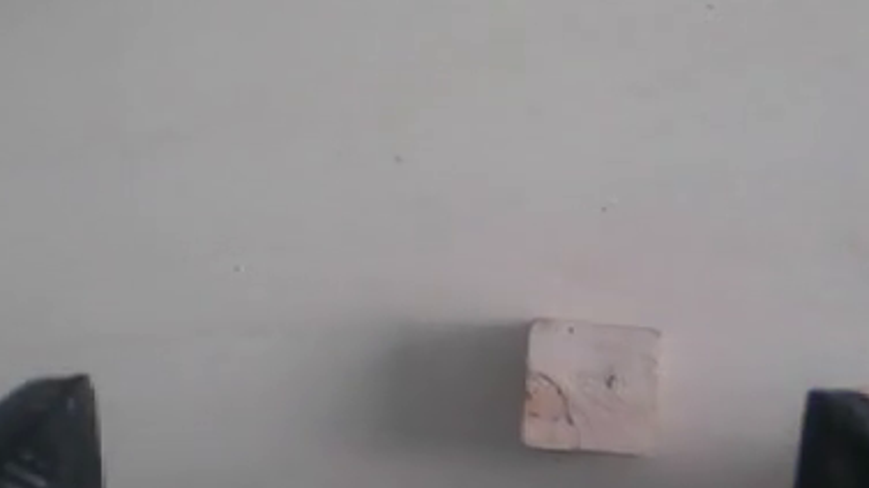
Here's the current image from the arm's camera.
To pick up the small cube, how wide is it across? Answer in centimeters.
4.0 centimeters

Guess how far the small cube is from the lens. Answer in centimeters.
34.4 centimeters

